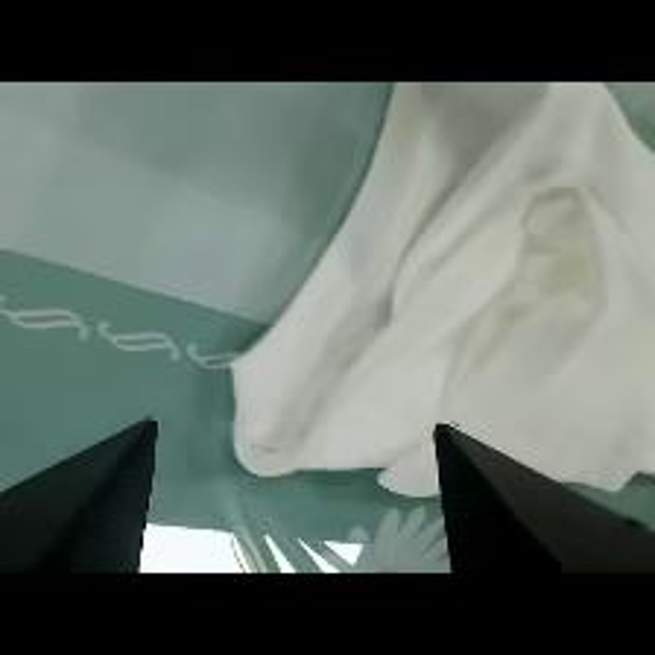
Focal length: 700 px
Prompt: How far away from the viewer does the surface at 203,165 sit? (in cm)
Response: About 24.1 cm

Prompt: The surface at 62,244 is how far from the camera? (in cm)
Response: About 22.9 cm

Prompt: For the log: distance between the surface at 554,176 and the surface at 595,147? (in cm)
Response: About 2.5 cm

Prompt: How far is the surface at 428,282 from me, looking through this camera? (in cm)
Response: About 31.2 cm

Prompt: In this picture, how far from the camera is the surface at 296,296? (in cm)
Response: About 28.2 cm

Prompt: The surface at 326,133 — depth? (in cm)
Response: About 25.8 cm

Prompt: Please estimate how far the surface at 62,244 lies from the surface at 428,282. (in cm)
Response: About 15.8 cm

